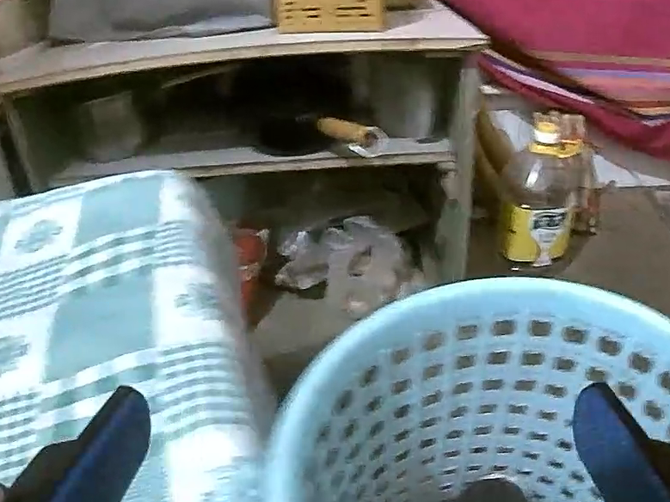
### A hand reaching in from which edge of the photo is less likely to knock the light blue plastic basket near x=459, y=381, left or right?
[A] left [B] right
[A]

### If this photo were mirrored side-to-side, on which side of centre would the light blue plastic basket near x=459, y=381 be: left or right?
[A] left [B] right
[A]

